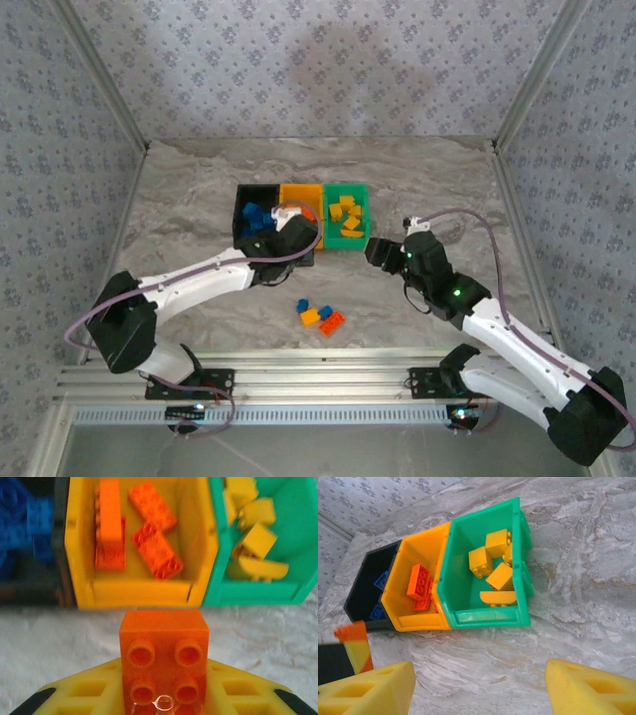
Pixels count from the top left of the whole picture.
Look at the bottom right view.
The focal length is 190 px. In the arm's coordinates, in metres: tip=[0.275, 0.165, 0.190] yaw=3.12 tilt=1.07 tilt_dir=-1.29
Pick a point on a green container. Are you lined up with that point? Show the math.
Green container: at (487, 615)
Spot straight below the gripper: (553, 693)
Gap right in the picture ≈ -0.057 m
Gap up in the picture ≈ 0.096 m
Picture right, in the arm's axes = (cos(yaw), sin(yaw)) = (cos(3.12), sin(3.12)) = (-1.000, 0.022)
Picture up, in the arm's axes = (-sin(yaw), cos(yaw)) = (-0.022, -1.000)
Move = gap right · picture right + gap up · picture up = -0.057 · (-1.000, 0.022) + 0.096 · (-0.022, -1.000) = (0.055, -0.097) m
New position = tip + move = (0.275, 0.165) + (0.055, -0.097) = (0.330, 0.068) m
Length of the move = √(0.055² + (-0.097)²) = 0.112 m
Lined up (within 0.02 m)? 0.112 ≥ 0.02, so no
